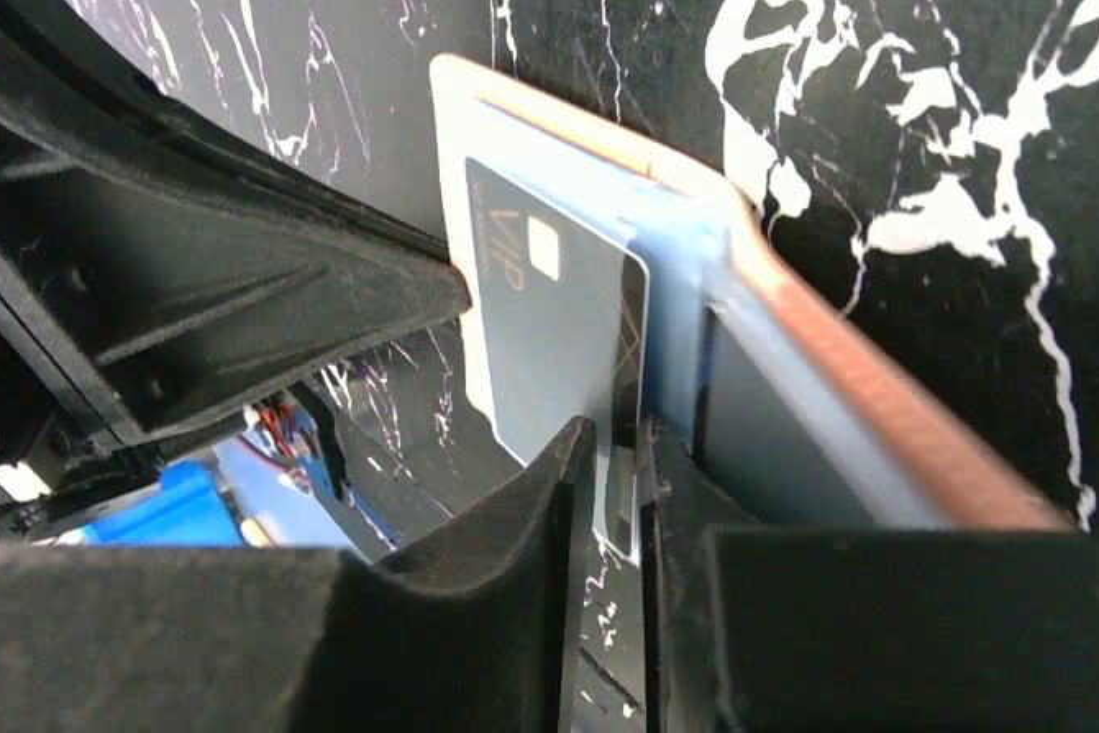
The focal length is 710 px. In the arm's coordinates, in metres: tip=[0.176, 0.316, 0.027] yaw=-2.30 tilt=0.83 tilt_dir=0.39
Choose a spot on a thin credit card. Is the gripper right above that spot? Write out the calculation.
Thin credit card: at (560, 281)
Spot straight below the gripper: (618, 428)
Gap right in the image ≈ -0.016 m
Gap up in the image ≈ 0.029 m
Image right, in the arm's axes = (cos(yaw), sin(yaw)) = (cos(-2.30), sin(-2.30)) = (-0.666, -0.746)
Image up, in the arm's axes = (-sin(yaw), cos(yaw)) = (0.746, -0.666)
Move = gap right × image right + gap up × image up = -0.016 × (-0.666, -0.746) + 0.029 × (0.746, -0.666) = (0.032, -0.007) m
Target = tip + move = (0.176, 0.316) + (0.032, -0.007) = (0.208, 0.309) m
Distance to move = √(0.032² + (-0.007)²) = 0.033 m
Lined up (within 0.02 m)? 0.033 ≥ 0.02, so no
